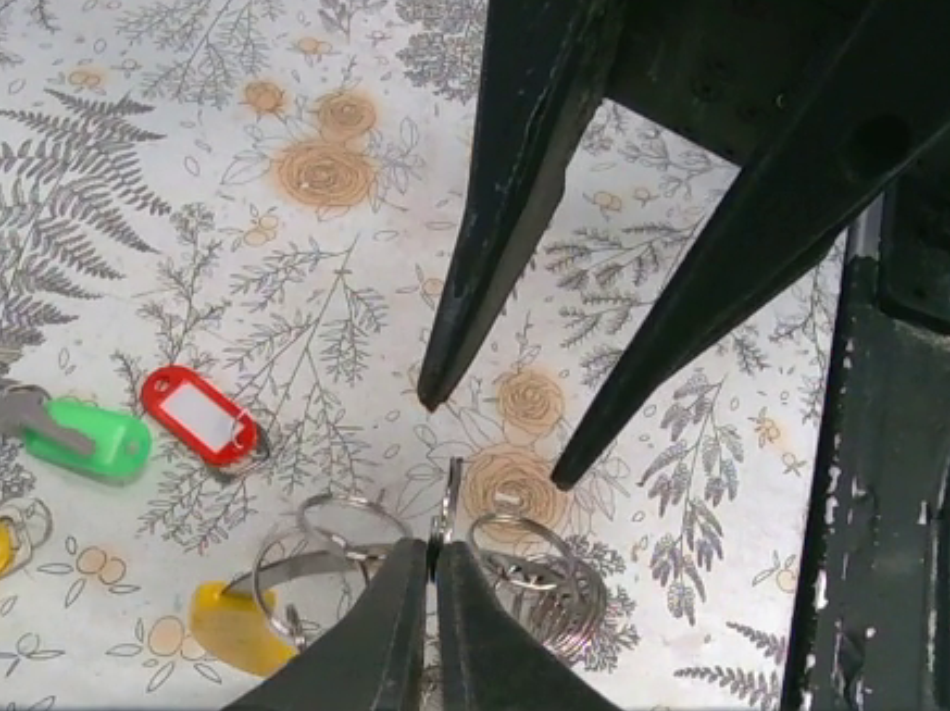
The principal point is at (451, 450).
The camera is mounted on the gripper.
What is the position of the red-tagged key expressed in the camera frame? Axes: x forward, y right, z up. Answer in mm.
(305, -97, 18)
